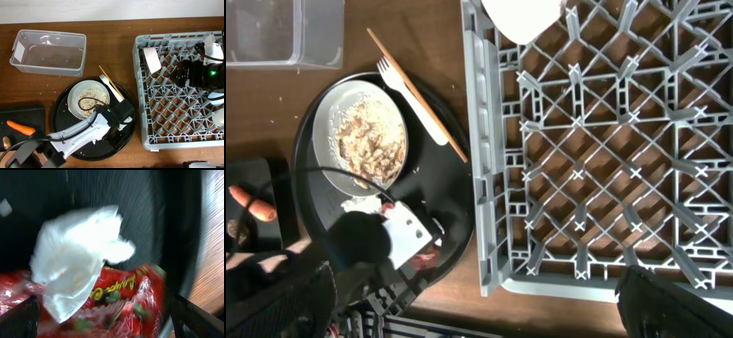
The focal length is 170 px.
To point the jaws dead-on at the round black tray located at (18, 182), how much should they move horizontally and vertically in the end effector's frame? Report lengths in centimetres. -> You'd go 4.8 centimetres to the left and 6.3 centimetres up.
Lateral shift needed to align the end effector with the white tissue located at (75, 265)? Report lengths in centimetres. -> I'd say 1.6 centimetres to the left.
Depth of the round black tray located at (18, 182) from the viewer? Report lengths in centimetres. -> Somewhere near 9.2 centimetres.
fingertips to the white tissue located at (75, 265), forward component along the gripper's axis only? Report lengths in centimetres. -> It's 0.6 centimetres.
